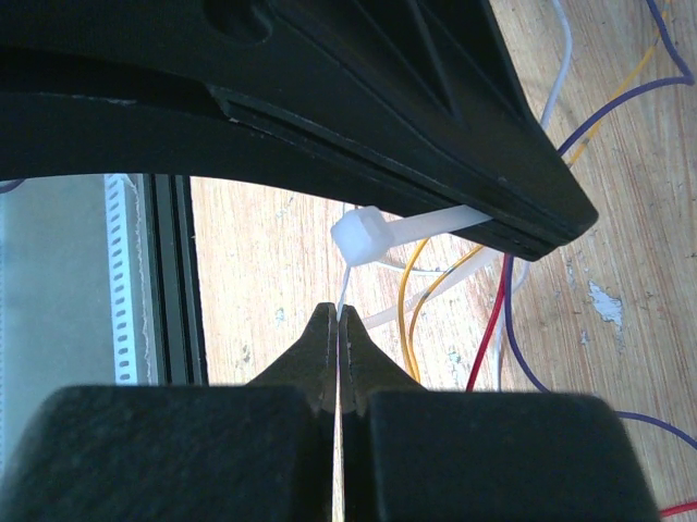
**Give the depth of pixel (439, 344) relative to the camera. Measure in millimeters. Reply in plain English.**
Pixel (439, 344) appears at a camera distance of 194 millimeters.

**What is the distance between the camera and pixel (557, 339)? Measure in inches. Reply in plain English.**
The range from the camera to pixel (557, 339) is 6.5 inches.

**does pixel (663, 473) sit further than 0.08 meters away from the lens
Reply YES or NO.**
YES.

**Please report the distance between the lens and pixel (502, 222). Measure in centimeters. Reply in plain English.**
The distance between the lens and pixel (502, 222) is 9.0 centimeters.

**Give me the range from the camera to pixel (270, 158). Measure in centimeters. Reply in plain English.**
The estimated depth of pixel (270, 158) from the camera is 8.1 centimeters.

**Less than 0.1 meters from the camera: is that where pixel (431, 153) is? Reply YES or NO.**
YES.

